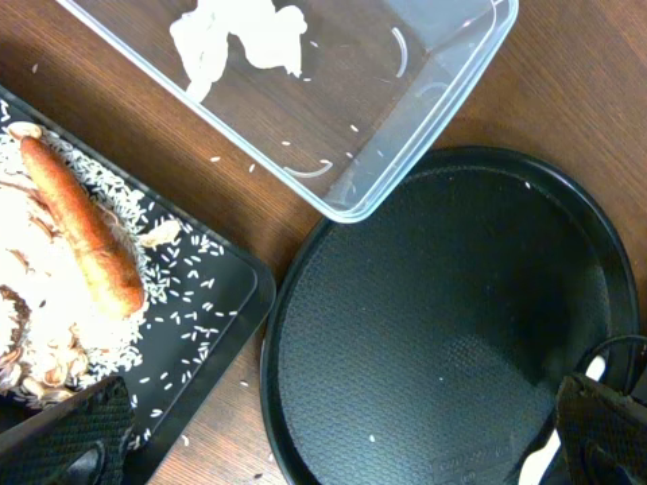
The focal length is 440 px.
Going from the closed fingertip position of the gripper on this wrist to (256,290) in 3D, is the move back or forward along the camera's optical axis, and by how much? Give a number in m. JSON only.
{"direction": "forward", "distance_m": 0.240}

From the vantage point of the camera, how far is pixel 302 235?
34.4 cm

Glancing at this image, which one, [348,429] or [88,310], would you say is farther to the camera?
[348,429]

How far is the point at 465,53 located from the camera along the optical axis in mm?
281

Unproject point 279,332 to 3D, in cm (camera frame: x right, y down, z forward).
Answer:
(-3.3, 6.9, 33.7)

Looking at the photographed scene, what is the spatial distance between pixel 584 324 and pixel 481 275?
0.13 m

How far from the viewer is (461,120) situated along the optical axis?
36.8 cm

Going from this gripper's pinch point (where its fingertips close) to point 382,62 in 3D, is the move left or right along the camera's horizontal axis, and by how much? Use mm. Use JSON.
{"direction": "right", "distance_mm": 42}

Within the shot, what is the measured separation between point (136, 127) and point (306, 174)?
0.405 ft

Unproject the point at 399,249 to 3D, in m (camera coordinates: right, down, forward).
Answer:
(0.063, 0.006, 0.361)

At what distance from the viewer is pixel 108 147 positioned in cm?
30.8

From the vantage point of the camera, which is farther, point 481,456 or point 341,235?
point 481,456

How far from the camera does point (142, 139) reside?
31.3cm

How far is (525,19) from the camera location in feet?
1.23

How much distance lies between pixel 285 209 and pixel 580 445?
0.28 metres

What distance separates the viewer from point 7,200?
11.32 inches

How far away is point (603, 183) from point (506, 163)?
0.403 ft

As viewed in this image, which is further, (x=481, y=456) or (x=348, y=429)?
(x=481, y=456)

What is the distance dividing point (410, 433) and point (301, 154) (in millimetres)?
256

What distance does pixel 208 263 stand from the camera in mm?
327

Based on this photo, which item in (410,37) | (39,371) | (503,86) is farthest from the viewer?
(503,86)

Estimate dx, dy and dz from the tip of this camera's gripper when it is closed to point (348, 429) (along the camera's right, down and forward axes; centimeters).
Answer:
(1.7, 12.2, 26.9)

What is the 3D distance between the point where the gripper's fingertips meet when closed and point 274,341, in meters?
0.25

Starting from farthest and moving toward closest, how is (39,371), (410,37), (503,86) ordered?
(503,86) > (410,37) > (39,371)

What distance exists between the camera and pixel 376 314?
1.185 feet

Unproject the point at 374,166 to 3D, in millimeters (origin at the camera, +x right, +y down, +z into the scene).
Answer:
(33, -50, 286)

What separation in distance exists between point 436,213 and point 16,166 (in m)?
0.30
